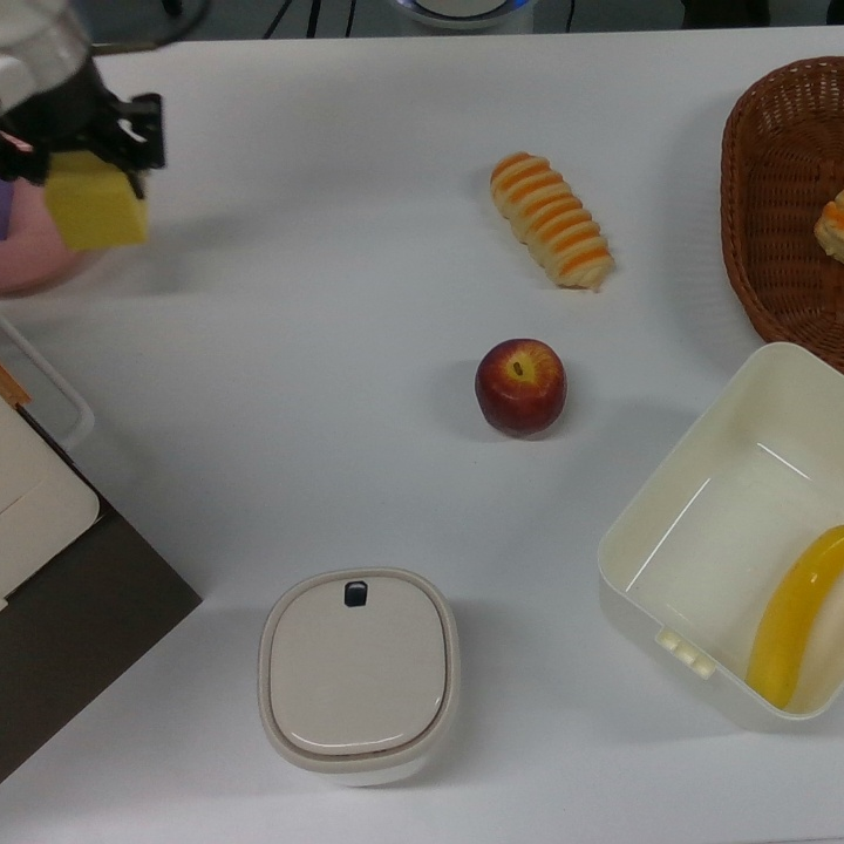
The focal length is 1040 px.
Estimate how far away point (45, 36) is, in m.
0.63
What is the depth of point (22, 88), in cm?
64.6
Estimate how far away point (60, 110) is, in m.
0.69
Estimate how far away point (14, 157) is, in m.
0.78
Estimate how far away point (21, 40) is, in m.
0.62
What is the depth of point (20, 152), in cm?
78.5
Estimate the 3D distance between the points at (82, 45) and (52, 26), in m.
0.04
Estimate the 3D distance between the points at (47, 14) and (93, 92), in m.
0.09
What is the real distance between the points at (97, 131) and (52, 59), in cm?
11.1
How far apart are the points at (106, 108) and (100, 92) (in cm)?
1.5
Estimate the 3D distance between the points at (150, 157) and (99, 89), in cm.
7.7
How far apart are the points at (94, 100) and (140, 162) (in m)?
0.09
